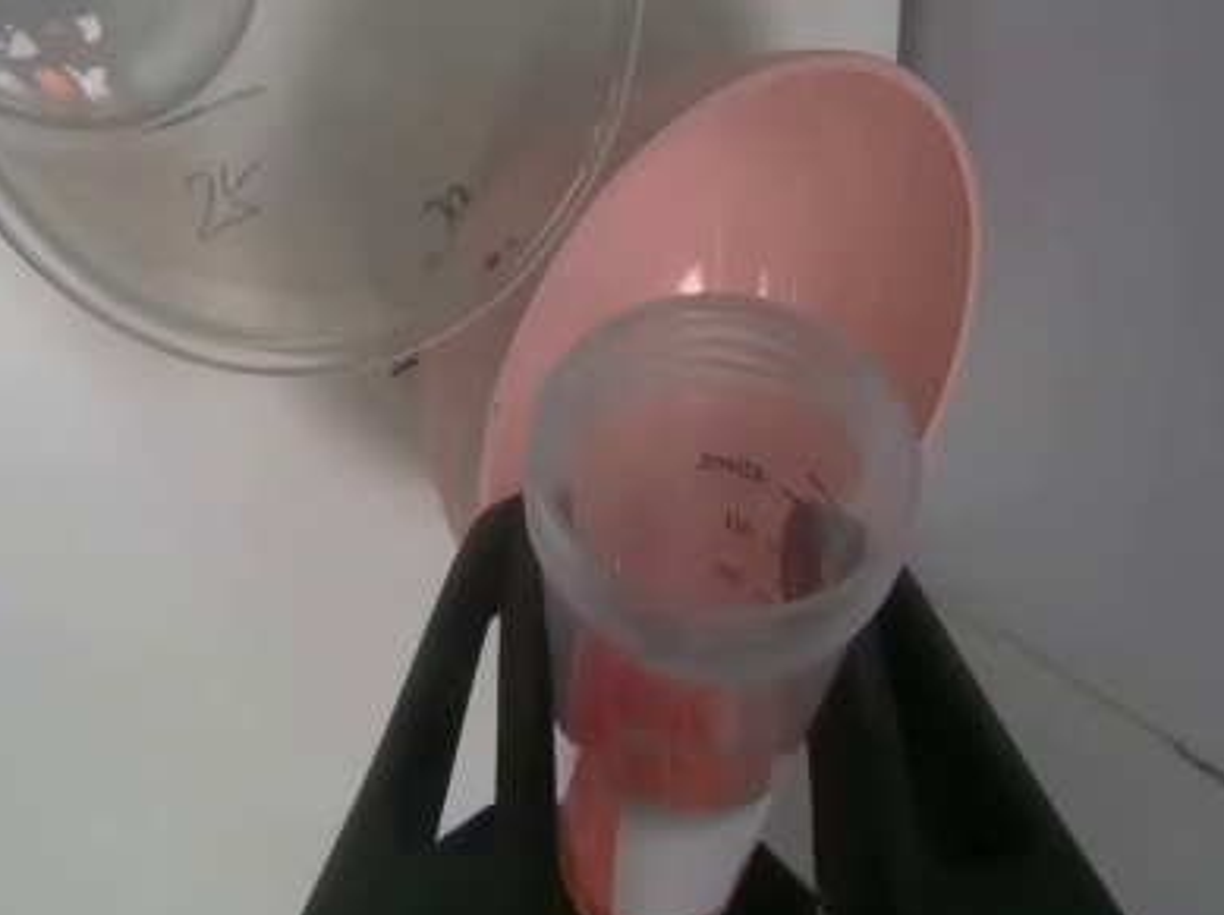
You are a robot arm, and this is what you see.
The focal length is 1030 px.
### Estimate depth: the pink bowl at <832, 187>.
around 25 cm

